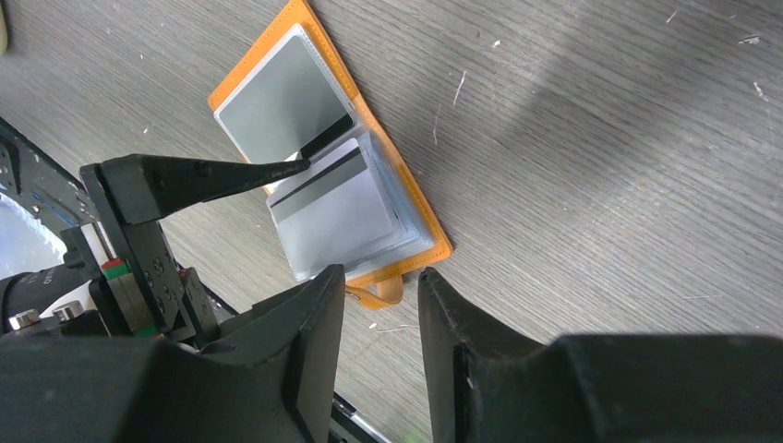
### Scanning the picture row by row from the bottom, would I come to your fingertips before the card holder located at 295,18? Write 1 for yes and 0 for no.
1

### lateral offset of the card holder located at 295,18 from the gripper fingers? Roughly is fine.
left 4 centimeters

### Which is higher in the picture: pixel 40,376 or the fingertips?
the fingertips

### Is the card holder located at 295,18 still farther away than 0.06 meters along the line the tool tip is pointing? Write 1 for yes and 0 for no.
1

